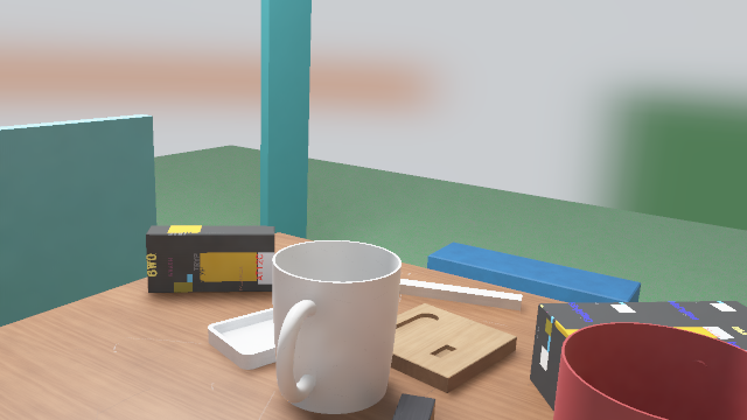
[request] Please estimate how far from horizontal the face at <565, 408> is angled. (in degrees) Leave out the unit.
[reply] 90
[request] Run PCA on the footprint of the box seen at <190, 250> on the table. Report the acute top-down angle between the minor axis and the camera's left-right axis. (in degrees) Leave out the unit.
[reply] 81
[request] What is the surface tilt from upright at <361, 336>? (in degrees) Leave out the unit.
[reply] 2
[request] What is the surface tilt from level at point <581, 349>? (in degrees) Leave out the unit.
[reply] 90
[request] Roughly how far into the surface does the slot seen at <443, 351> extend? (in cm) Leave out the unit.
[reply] 0.4
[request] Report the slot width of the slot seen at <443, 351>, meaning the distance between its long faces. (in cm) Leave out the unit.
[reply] 1.0
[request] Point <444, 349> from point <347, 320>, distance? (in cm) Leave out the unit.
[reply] 12.1
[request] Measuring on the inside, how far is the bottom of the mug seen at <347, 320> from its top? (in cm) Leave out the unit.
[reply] 8.4
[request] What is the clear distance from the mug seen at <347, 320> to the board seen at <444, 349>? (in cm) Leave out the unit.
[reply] 0.9
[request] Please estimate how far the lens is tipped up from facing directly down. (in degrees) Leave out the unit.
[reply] 75
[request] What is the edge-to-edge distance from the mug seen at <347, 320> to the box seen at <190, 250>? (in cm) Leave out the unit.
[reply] 13.1
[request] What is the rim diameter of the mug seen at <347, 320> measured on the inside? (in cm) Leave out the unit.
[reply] 7.9
